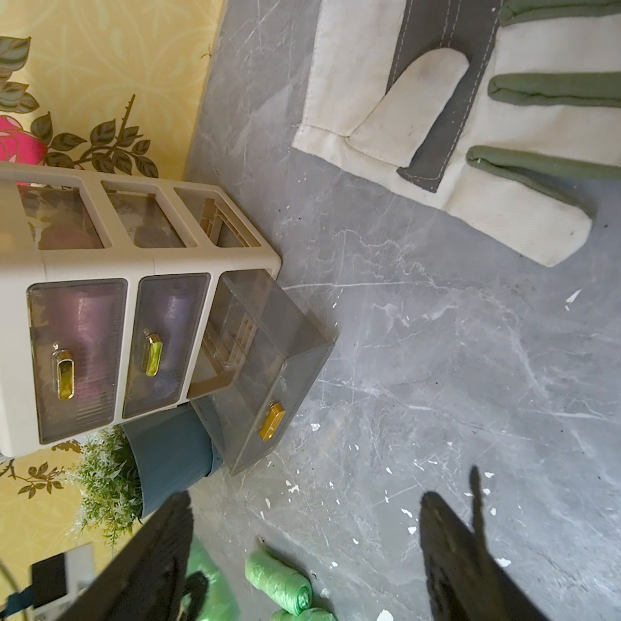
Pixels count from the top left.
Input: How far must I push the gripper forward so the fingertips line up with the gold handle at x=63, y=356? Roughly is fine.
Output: 19 cm
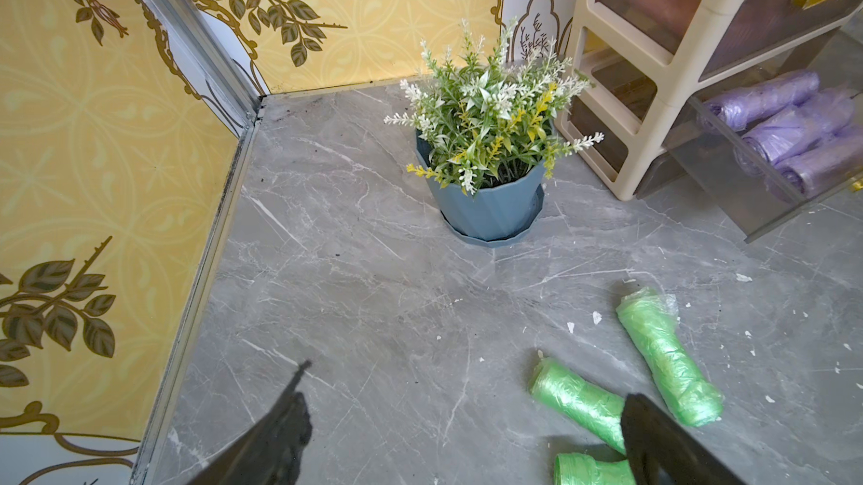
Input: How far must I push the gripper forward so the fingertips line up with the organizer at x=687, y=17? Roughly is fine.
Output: 24 cm
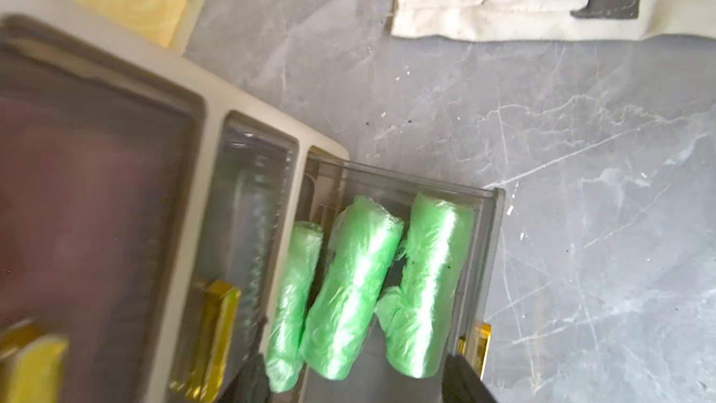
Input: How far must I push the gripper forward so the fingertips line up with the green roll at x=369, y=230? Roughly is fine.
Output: 12 cm
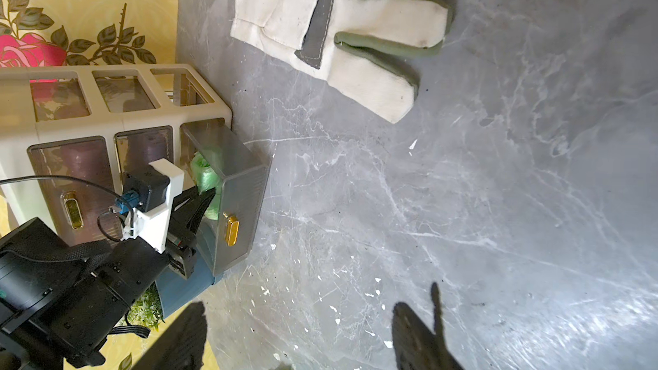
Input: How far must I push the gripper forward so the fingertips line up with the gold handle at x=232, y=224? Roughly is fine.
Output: 22 cm
